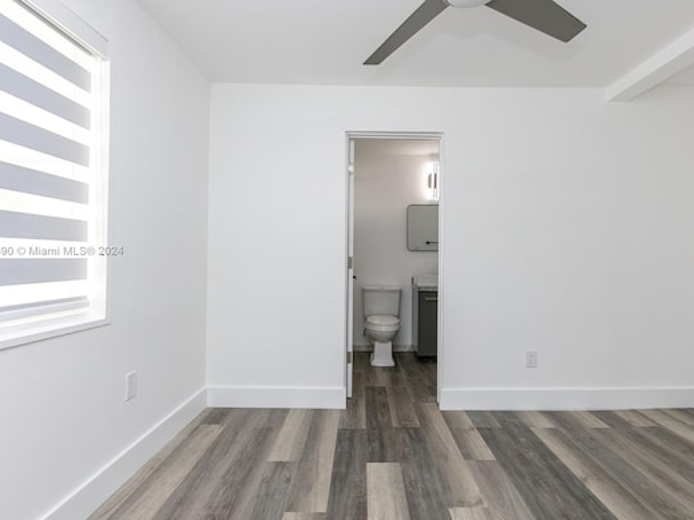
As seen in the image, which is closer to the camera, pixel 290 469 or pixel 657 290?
pixel 290 469

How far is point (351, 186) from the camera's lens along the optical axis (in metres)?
2.78

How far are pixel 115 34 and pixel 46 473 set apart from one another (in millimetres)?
1778

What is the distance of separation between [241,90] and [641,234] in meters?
3.02

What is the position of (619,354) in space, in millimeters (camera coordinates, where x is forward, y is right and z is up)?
(2533, 1953, -677)

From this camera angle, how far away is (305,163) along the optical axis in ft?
8.82

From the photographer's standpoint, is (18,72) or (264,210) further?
(264,210)

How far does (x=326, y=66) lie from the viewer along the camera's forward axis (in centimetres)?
238

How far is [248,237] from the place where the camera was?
107 inches

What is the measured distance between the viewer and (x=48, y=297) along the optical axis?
1.51m

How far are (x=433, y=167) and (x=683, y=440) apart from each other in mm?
3245

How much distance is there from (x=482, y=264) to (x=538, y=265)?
0.40m

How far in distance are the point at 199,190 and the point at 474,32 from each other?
1.93m

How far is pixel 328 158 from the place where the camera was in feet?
8.78

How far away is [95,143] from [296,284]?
141 cm

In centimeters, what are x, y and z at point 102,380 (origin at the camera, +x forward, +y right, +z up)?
(169, -102, -50)

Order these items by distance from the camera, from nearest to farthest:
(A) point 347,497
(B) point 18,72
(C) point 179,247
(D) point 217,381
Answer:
(B) point 18,72
(A) point 347,497
(C) point 179,247
(D) point 217,381

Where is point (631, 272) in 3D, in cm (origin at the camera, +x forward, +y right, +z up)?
(251, 204, -9)

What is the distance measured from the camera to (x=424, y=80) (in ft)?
8.24

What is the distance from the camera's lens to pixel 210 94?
2.72m

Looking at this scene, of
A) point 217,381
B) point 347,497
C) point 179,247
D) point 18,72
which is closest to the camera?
point 18,72

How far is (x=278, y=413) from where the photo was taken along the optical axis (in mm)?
2602

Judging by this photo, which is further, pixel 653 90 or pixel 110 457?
pixel 653 90
